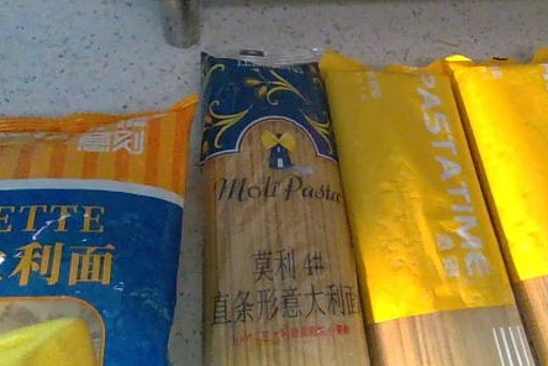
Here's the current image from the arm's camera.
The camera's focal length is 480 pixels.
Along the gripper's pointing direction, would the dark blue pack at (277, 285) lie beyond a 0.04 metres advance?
yes
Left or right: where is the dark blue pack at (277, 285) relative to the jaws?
left
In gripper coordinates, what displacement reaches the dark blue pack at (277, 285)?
left 0.019 metres; down 0.072 metres; forward 0.103 metres
